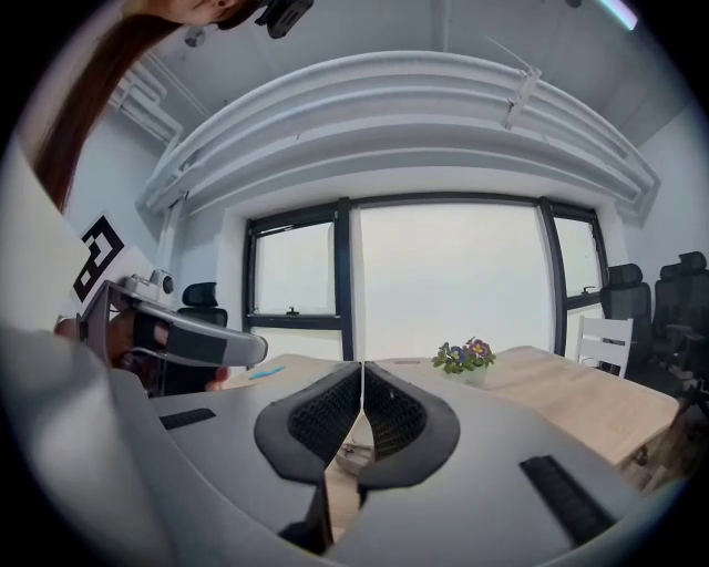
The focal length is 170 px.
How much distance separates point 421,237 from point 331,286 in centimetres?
74.2

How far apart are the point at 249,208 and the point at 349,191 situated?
32.98 inches

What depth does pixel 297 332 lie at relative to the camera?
1215 millimetres

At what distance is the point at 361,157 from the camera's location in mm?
912

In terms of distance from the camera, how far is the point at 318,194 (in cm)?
110.4

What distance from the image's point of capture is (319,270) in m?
1.230

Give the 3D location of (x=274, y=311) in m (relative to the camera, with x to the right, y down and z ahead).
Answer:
(-0.723, 0.248, 1.294)

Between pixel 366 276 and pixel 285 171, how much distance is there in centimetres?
97.6

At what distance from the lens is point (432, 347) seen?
3.525 feet

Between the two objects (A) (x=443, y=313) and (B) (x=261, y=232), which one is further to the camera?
(B) (x=261, y=232)

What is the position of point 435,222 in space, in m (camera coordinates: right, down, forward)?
(0.555, -0.444, 1.136)

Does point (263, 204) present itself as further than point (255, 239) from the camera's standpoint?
No

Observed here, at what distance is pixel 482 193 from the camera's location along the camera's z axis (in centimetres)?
102.6

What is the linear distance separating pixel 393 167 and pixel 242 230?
1.339m

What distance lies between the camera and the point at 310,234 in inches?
49.46

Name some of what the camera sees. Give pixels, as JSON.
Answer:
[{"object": "glasses", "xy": [352, 452]}]

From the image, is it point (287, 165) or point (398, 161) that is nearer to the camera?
point (398, 161)

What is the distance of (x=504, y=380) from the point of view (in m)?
0.423
